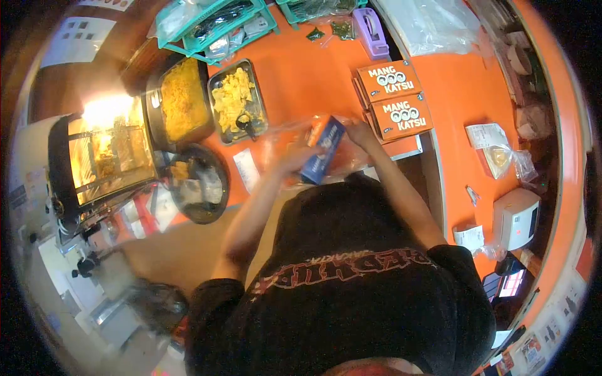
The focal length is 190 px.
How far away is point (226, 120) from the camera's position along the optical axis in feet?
2.149

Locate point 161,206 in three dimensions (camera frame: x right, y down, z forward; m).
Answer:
(-0.806, 0.065, 0.866)

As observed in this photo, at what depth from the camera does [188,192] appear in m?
0.738

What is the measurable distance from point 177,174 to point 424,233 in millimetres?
934

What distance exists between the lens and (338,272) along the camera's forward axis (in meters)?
0.241

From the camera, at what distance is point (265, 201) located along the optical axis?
0.409 meters

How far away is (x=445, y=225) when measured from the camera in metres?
0.559

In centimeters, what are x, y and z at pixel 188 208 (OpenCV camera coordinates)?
(-54.0, 6.6, 78.1)

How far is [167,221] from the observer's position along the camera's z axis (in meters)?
0.887

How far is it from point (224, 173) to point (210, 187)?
0.275ft

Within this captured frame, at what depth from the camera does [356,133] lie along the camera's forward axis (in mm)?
471

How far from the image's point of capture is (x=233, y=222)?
39.2 centimetres

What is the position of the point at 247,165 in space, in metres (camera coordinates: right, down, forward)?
(-0.221, -0.115, 0.723)

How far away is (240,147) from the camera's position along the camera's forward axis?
692 millimetres
